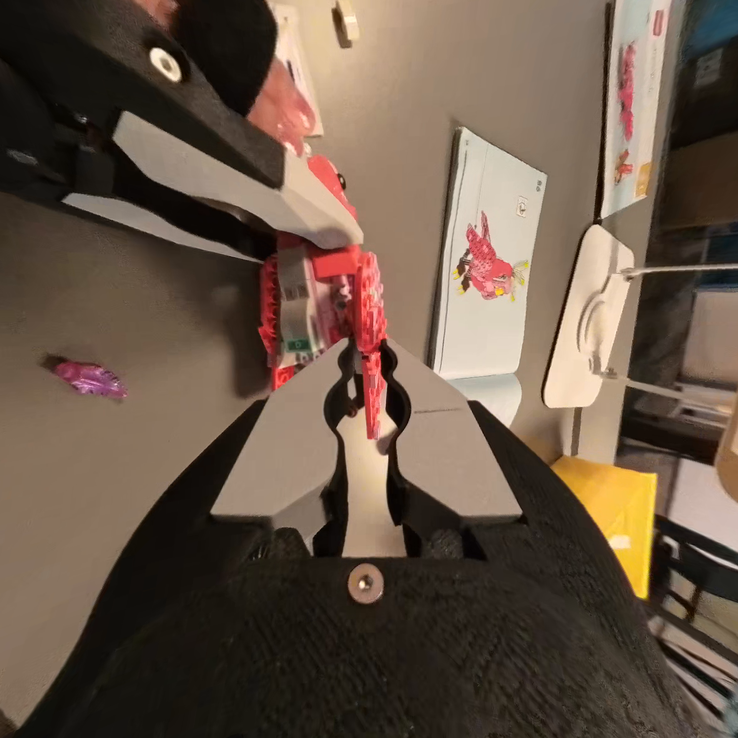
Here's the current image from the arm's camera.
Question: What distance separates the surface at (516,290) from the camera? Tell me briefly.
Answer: Estimated at 0.311 meters.

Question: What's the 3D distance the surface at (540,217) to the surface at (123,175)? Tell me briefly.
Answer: It's about 0.340 meters.

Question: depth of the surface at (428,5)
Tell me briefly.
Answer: Maybe 0.201 meters.

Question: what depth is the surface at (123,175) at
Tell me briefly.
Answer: That's 0.111 meters.

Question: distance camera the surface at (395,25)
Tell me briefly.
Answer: I'd say 0.192 meters.

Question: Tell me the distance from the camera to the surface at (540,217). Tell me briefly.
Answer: Estimated at 0.312 meters.

